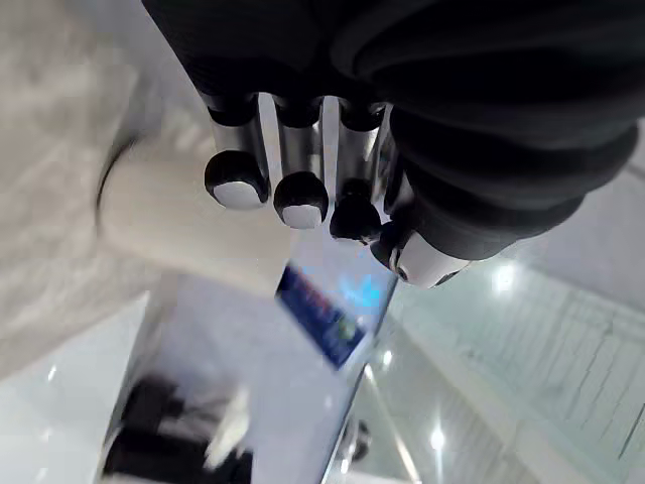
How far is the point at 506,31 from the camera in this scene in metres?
0.042

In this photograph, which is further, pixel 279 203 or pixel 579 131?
pixel 279 203

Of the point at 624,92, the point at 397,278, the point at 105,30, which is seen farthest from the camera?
the point at 397,278

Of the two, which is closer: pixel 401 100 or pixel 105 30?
pixel 401 100

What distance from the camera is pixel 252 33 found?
0.067 meters

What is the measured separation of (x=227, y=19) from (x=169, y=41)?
0.67 inches

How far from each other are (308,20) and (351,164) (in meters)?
0.065

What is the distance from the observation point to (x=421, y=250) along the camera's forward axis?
8.9 centimetres

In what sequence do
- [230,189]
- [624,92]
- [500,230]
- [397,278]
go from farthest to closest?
[397,278]
[230,189]
[500,230]
[624,92]

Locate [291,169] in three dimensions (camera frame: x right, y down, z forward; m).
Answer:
(-0.016, -0.033, 0.125)

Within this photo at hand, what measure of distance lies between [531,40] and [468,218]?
0.100ft

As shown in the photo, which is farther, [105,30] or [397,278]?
[397,278]

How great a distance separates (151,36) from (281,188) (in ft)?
0.445

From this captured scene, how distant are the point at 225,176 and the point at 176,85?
15.9cm

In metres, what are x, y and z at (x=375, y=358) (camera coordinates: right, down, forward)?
(0.066, 0.163, 0.459)

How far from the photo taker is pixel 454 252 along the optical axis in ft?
0.261

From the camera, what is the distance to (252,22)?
64 millimetres

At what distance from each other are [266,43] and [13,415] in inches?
15.83

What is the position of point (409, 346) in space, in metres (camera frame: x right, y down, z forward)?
(0.118, 0.145, 0.459)

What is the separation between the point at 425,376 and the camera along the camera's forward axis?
0.478 metres

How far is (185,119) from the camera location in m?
0.247

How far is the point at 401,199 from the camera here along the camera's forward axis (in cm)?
9.2

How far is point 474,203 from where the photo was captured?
0.061 metres
